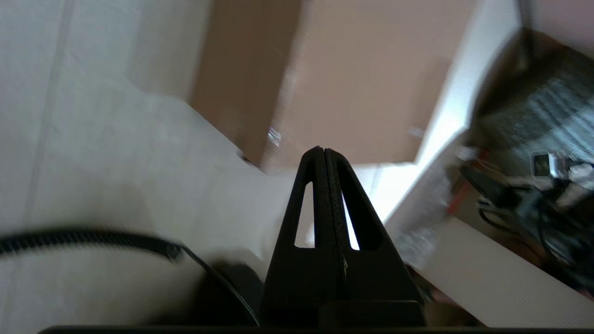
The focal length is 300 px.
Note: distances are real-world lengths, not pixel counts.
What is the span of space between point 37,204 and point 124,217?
95 millimetres

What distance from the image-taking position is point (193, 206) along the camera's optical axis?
47.7cm

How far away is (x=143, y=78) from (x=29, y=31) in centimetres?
9.7

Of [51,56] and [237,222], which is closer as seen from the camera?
[51,56]

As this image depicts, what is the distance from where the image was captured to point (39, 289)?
38.8 centimetres

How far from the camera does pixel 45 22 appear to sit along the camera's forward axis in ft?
0.899

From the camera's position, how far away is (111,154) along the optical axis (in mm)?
363

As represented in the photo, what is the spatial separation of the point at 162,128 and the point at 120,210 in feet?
0.414

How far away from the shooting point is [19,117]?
0.296 metres

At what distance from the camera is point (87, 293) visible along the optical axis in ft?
1.449

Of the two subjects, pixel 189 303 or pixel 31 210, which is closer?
pixel 31 210

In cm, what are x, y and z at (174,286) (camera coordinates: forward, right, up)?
(53.9, -21.9, -20.6)

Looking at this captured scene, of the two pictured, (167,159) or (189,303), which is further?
(189,303)

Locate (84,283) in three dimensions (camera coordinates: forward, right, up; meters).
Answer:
(0.431, -0.305, -0.161)

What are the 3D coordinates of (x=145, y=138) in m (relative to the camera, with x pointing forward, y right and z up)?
(0.377, -0.189, 0.041)

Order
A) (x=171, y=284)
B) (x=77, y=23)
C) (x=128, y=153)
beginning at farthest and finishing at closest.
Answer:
(x=171, y=284) → (x=128, y=153) → (x=77, y=23)

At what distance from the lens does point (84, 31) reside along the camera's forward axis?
29.0 centimetres

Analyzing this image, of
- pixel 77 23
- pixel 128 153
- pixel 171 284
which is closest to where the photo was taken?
pixel 77 23

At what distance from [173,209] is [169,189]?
0.121 ft

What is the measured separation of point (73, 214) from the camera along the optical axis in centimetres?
36.1

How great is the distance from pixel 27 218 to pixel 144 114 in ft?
0.553

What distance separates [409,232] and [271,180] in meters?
0.796

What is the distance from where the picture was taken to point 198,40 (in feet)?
1.151
